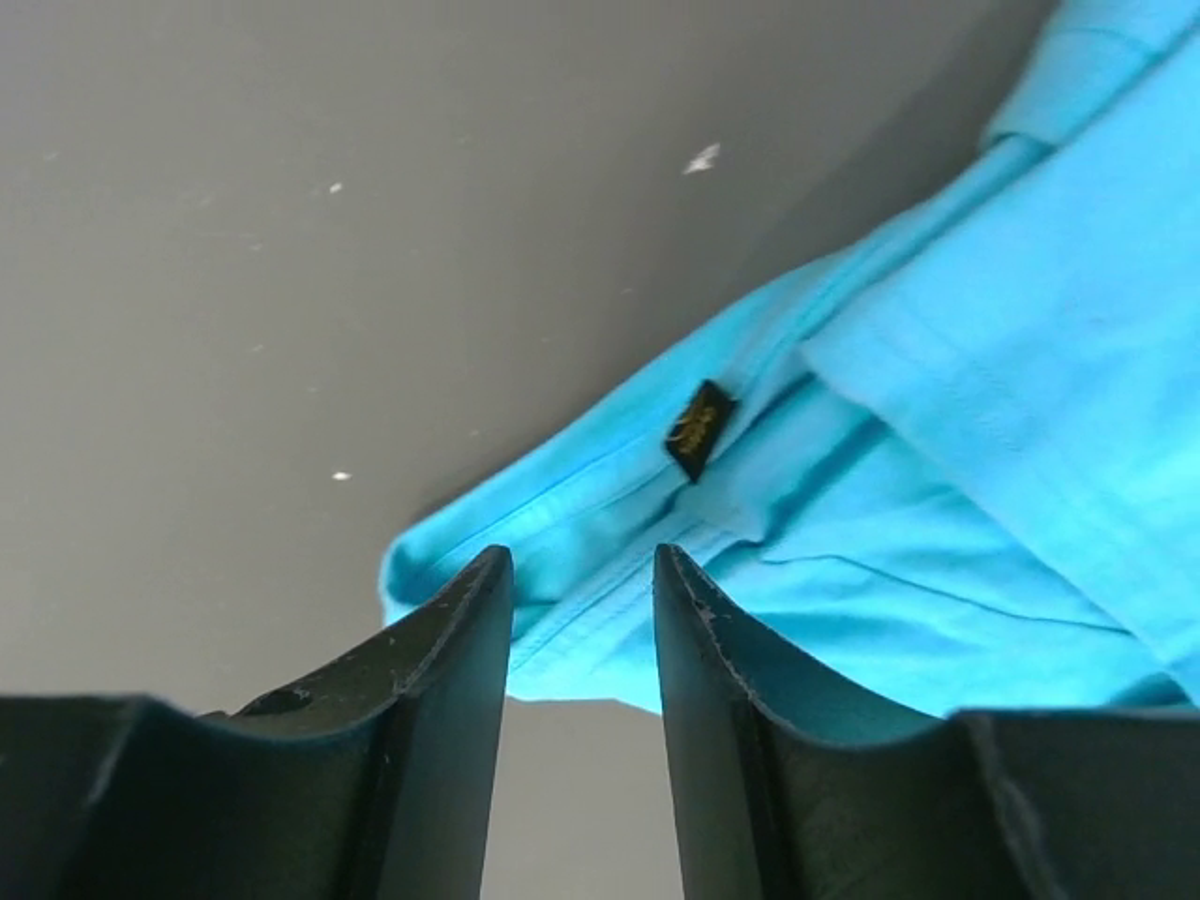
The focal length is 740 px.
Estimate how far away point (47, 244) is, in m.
0.148
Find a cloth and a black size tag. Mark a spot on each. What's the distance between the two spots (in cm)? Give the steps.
Cloth: at (947, 492), depth ≈ 15.7 cm
Black size tag: at (694, 435), depth ≈ 14.2 cm
Gap in the image plane ≈ 5.8 cm
Depth gap = 15.7 − 14.2 = 1.5 cm
Straight-line distance = √(gap in the image plane² + depth gap²) = √(5.8² + 1.5²) = 6.0 cm
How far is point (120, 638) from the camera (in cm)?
20.6
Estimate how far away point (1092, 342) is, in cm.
13.5
